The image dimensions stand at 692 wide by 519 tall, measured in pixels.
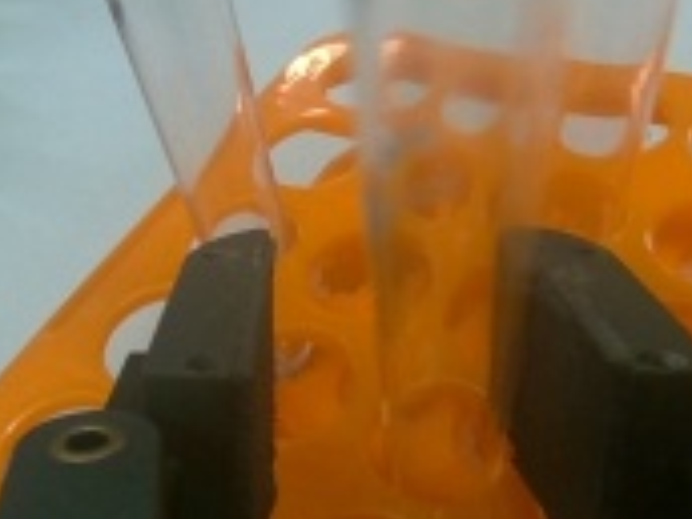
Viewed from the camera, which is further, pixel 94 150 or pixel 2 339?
pixel 94 150

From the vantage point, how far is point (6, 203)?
0.240m

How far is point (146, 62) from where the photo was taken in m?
0.106

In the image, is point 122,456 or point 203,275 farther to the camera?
point 203,275

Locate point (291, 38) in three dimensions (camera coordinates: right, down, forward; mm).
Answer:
(-17, -69, 280)

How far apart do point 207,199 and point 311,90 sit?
0.057m

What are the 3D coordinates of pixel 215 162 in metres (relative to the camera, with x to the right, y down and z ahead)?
(-0.017, -0.012, 0.111)

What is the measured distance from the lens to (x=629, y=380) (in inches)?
2.83

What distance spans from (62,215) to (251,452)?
17.4 cm

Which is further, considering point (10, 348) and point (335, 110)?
point (10, 348)

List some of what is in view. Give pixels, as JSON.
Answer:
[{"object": "uncapped tube", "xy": [444, 150]}]

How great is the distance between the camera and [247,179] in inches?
4.46

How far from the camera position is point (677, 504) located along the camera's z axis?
0.243 ft

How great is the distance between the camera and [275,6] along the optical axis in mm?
297

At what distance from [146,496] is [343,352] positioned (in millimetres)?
59

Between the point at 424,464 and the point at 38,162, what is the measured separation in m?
0.186

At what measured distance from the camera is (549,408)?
0.084 metres

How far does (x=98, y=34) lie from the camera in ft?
0.989
